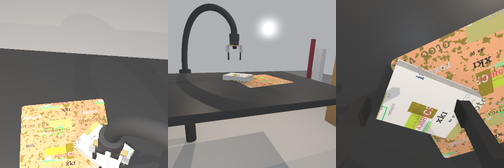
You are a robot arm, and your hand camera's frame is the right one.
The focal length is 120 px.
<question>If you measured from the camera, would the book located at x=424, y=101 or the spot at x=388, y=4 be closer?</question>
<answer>Of the book located at x=424, y=101 and the spot at x=388, y=4, the camera is closer to the spot at x=388, y=4.</answer>
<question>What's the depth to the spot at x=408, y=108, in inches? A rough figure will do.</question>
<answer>From the viewpoint of this photo, the spot at x=408, y=108 is 9 in away.</answer>
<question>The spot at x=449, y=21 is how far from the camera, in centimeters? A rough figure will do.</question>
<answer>From the lens, the spot at x=449, y=21 is about 18 cm away.</answer>
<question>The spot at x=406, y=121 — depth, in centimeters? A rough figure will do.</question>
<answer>The estimated depth of the spot at x=406, y=121 from the camera is 23 cm.</answer>
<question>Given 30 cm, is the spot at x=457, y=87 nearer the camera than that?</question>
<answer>yes</answer>
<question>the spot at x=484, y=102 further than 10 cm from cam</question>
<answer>yes</answer>
